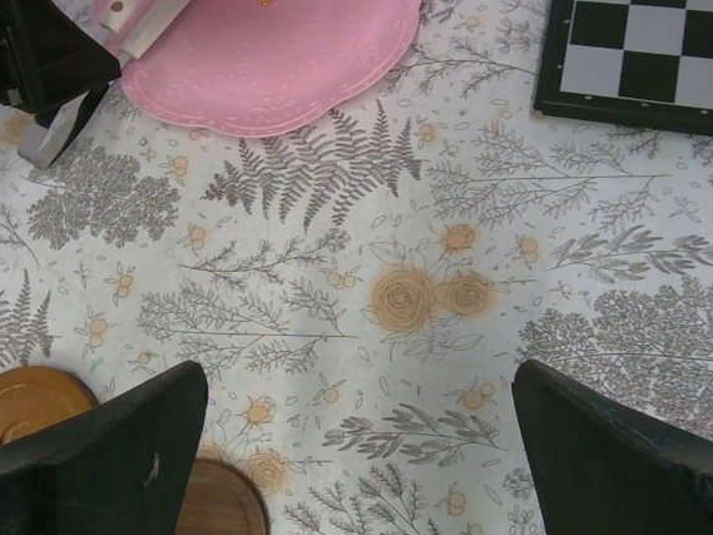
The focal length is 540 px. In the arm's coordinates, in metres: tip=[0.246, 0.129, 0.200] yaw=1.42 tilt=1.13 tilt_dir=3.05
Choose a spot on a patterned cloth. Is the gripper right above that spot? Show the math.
Patterned cloth: at (414, 244)
Spot straight below the gripper: (407, 413)
Error right in the picture: about 0.008 m
Error up in the picture: about 0.110 m
Picture right, in the arm's axes = (cos(yaw), sin(yaw)) = (cos(1.42), sin(1.42)) = (0.150, 0.989)
Picture up, in the arm's axes = (-sin(yaw), cos(yaw)) = (-0.989, 0.150)
Move = error right * picture right + error up * picture up = 0.008 * (0.150, 0.989) + 0.110 * (-0.989, 0.150) = (-0.108, 0.024) m
Target = tip + move = (0.246, 0.129) + (-0.108, 0.024) = (0.138, 0.153) m
Distance to move = sqrt((-0.108)^2 + 0.024^2) = 0.111 m
Lined up (within 0.02 m)? 0.111 >= 0.02, so no
